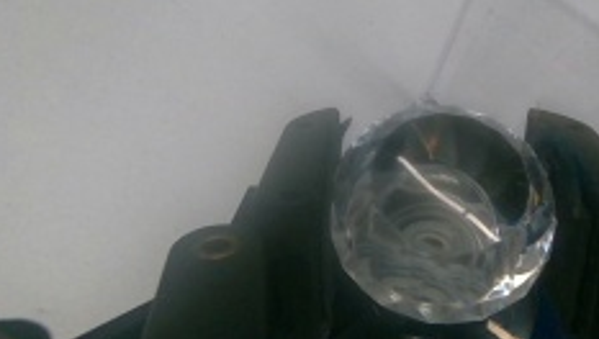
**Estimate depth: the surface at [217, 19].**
Approx. 0.210 m

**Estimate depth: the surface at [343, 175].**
Approx. 0.087 m

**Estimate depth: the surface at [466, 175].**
Approx. 0.084 m

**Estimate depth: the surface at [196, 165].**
Approx. 0.182 m

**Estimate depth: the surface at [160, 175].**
Approx. 0.182 m

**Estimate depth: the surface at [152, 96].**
Approx. 0.197 m

